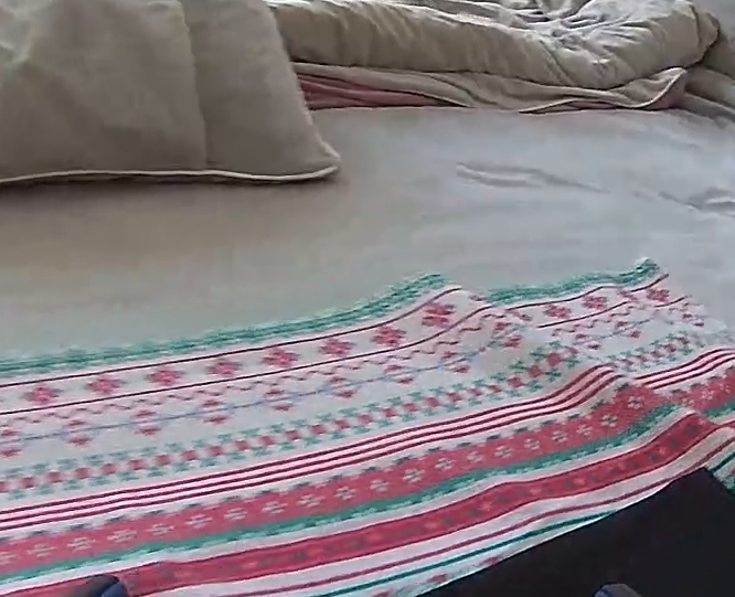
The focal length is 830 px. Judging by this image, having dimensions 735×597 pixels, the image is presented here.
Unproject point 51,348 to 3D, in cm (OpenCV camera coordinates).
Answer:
(-13.6, 1.9, 33.7)

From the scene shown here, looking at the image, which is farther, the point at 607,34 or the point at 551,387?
the point at 607,34

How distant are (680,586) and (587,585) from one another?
0.109ft

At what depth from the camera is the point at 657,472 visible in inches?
11.82

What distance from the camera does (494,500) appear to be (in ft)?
0.917

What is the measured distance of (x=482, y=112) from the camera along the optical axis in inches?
30.68

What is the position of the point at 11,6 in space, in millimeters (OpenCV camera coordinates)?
(-247, -212, 519)

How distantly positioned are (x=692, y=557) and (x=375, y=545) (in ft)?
0.361

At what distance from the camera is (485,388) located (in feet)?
1.127

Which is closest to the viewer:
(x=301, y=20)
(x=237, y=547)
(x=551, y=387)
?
(x=237, y=547)

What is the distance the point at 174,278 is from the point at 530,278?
0.614ft

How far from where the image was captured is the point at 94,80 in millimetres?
515

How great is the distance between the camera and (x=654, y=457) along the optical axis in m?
0.310

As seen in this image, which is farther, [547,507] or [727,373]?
[727,373]

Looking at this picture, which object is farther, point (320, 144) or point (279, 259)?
point (320, 144)

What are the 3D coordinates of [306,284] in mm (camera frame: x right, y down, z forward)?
(-31, -7, 416)

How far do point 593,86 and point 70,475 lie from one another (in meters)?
0.814

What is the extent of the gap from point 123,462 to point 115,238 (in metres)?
0.199

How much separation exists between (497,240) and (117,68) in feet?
0.897

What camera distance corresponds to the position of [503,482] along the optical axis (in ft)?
0.948

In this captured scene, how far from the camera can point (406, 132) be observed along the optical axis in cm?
68.5

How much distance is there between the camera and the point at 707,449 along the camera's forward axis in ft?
1.040

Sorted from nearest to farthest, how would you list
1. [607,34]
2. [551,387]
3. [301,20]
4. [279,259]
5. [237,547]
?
1. [237,547]
2. [551,387]
3. [279,259]
4. [301,20]
5. [607,34]
